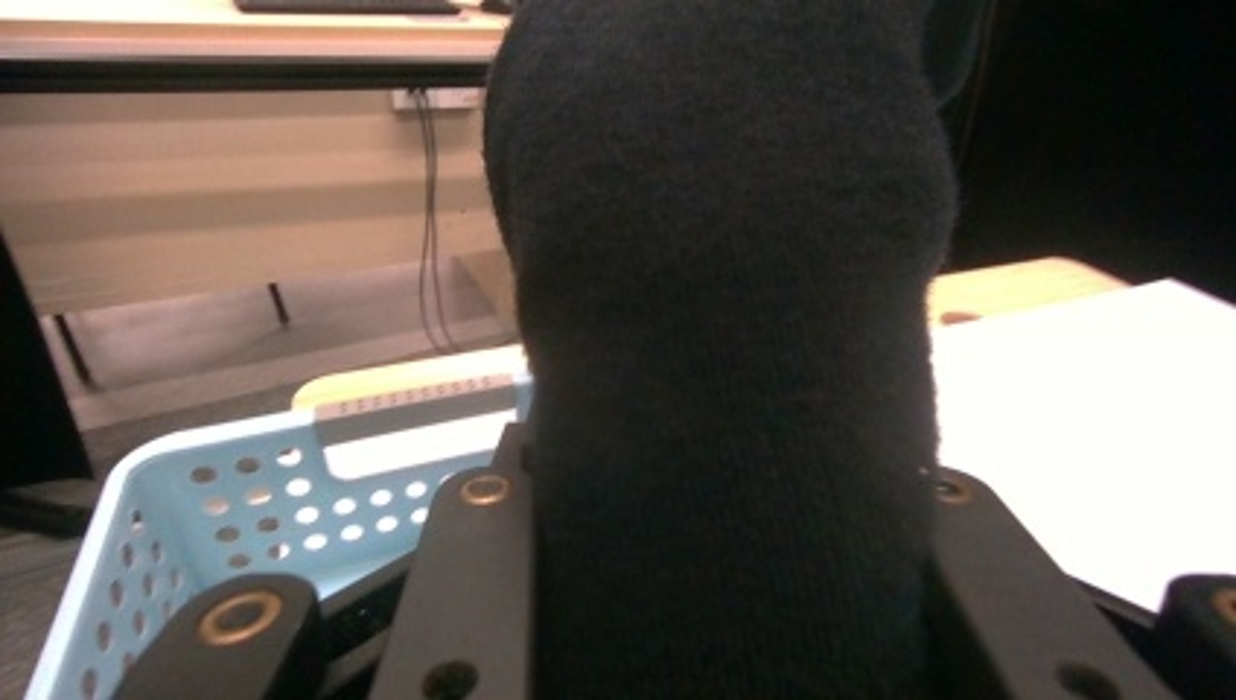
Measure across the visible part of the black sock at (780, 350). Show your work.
Actual size ≈ 4.1 cm
Opposite edges: (529, 350), (928, 350)
Size in the image = 928 - 529 = 399 px
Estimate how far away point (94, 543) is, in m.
0.192
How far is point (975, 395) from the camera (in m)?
0.441
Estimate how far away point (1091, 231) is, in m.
1.273
